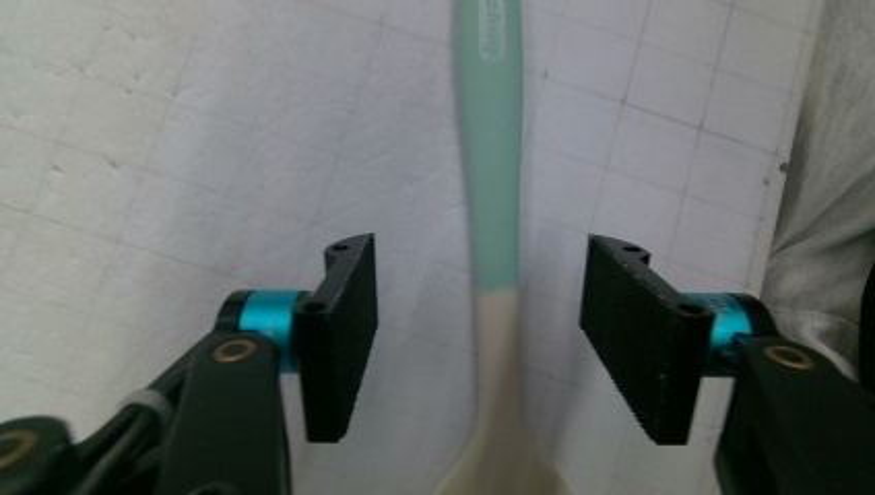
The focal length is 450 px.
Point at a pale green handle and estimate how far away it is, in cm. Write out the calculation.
Pixel: (490, 23)
Opposite edges: (465, 145), (521, 145)
Apparent size = 521 - 465 = 56 px
Actual size ≈ 1.5 cm
Depth = focal length × actual size / apparent size = 450 × 1.5 / 56 = 12.1 cm
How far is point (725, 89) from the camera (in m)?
0.129
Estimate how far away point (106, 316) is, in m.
0.115
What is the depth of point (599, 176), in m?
0.125
